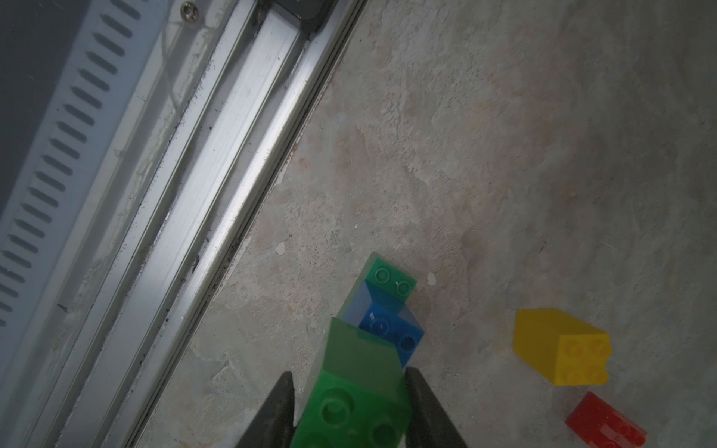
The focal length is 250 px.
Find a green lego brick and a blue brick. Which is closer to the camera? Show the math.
Green lego brick: at (357, 413), depth ≈ 7.3 cm
Blue brick: at (376, 313), depth ≈ 12.8 cm
Compare the depths: 7.3 < 12.8
Answer: green lego brick
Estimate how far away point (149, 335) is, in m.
0.181
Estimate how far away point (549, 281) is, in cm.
18.9
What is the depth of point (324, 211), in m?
0.176
